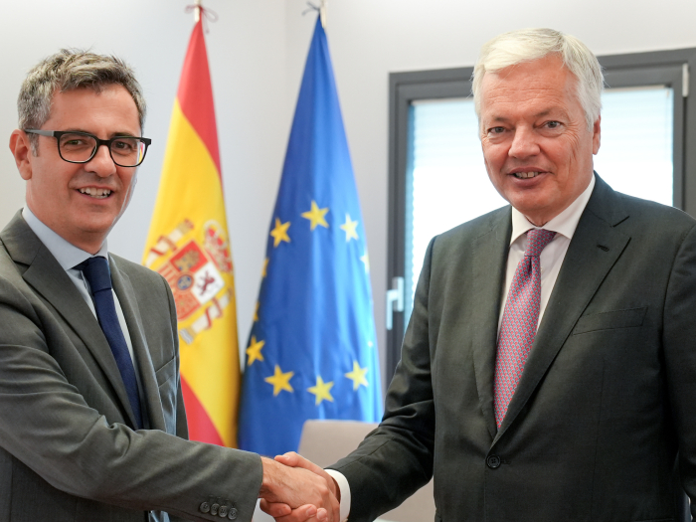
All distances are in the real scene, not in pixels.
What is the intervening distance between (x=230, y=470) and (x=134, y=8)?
2759mm

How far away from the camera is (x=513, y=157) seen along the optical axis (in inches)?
68.3

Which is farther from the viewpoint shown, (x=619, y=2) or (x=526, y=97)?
(x=619, y=2)

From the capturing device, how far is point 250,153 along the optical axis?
4.43m

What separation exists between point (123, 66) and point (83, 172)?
0.23 metres

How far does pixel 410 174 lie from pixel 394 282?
52cm

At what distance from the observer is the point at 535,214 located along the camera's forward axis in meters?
1.77

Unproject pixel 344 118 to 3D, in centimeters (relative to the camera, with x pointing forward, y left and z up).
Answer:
(448, 2, 69)

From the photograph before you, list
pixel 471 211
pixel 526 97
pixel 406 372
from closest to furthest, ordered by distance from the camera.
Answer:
pixel 526 97 < pixel 406 372 < pixel 471 211

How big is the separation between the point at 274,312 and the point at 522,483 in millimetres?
2140

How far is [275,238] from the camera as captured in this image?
12.2ft

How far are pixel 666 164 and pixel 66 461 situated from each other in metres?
3.16

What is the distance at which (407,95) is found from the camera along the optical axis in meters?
4.33

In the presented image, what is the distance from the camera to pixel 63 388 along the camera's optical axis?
1.48 meters

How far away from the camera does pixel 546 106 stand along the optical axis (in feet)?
5.62

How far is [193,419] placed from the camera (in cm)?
351

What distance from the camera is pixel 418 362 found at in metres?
2.00

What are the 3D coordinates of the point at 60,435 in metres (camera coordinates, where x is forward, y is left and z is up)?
(1.46, 0.46, -0.28)

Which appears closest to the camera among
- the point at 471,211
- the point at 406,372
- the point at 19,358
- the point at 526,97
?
the point at 19,358

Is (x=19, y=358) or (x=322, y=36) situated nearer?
(x=19, y=358)

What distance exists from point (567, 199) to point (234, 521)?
2.80 feet

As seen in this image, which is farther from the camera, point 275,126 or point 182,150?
point 275,126

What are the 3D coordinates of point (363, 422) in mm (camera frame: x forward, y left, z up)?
(3512, -58, -617)
